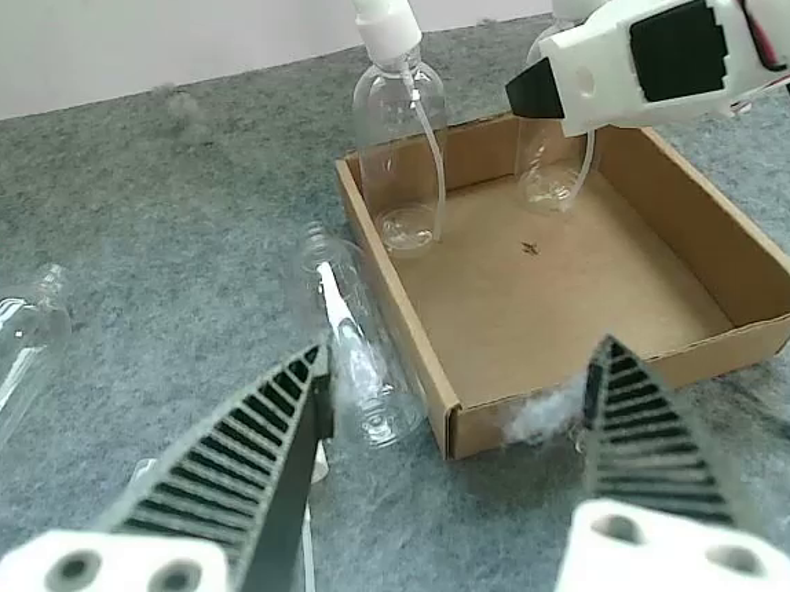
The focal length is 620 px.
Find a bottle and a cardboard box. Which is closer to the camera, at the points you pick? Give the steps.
Bottle: at (398, 95), depth ≈ 26.3 cm
Cardboard box: at (655, 262), depth ≈ 30.4 cm
Depths: 26.3 < 30.4
Closer to the camera: bottle
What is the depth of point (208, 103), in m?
0.427
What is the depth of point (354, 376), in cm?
27.4
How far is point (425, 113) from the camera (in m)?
0.273
